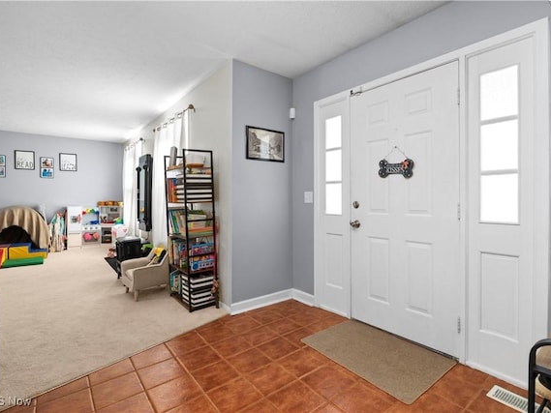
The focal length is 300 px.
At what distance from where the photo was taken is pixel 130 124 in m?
6.17

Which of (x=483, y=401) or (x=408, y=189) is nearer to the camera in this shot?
(x=483, y=401)

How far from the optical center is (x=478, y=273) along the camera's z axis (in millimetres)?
2028

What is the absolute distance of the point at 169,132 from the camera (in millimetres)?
4874

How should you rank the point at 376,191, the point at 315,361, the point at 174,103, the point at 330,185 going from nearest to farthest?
the point at 315,361
the point at 376,191
the point at 330,185
the point at 174,103

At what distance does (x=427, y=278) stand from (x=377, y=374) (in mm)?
826

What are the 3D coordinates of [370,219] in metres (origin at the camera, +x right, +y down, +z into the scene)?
(0.87, 0.11, 2.73)

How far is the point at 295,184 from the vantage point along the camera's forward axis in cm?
358

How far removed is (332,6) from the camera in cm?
230

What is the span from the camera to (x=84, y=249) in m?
7.25

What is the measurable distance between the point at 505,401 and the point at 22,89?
19.7ft

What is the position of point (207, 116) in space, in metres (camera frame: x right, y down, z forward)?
(-0.81, -1.09, 3.70)

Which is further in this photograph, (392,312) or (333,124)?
(333,124)

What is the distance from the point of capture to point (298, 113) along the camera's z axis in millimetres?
3527

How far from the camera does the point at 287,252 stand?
142 inches

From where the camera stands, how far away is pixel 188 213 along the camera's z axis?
3368mm

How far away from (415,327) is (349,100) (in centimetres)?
211

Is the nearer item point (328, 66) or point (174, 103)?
point (328, 66)

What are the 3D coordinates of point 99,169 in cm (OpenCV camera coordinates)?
(-447, -94, 791)

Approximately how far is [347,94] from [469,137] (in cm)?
125

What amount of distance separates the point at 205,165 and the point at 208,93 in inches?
36.6

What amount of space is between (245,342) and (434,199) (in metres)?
1.90

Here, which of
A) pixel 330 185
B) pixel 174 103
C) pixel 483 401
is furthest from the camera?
pixel 174 103
